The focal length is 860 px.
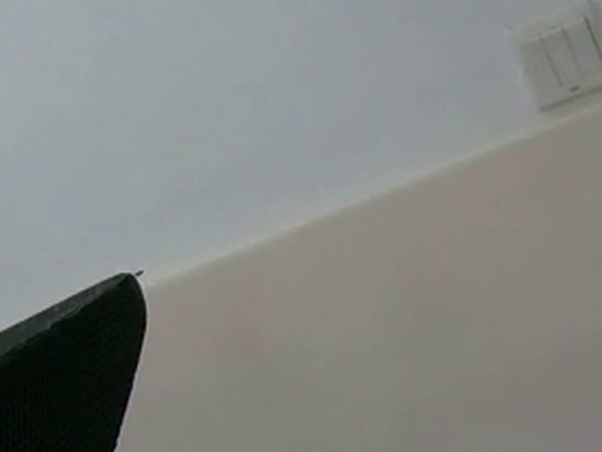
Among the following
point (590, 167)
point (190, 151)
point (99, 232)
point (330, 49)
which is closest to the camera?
point (590, 167)

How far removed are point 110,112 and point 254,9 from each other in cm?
21.5

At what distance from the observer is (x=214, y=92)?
94.2cm

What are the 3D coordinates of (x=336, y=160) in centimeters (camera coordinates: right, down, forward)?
(4.0, -7.1, 92.7)

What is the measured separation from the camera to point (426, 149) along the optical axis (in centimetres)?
89.0

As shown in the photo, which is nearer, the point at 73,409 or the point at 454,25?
the point at 73,409

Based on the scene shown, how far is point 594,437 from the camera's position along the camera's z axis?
92.0cm

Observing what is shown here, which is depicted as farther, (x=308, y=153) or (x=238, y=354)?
(x=238, y=354)

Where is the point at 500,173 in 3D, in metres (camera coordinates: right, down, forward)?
(0.198, -0.052, 0.831)

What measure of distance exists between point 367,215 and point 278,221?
124mm

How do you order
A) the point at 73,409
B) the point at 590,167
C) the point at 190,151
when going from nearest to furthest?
the point at 73,409 → the point at 590,167 → the point at 190,151

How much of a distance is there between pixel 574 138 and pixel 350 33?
25.1cm

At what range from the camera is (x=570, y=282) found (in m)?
0.85

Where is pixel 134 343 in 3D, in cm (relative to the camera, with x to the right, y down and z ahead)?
(-2.8, 2.0, 15.2)

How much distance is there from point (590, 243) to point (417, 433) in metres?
0.31

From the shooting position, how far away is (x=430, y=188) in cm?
86.3

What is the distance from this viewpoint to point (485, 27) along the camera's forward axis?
82.2 centimetres

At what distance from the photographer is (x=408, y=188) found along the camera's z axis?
87.0cm

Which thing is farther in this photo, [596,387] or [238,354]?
[238,354]

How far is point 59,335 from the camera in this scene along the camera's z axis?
121 mm

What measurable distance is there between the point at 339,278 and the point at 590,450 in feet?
1.11

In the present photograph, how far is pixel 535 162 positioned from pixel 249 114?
315 mm

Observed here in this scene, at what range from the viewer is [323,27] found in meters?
0.88
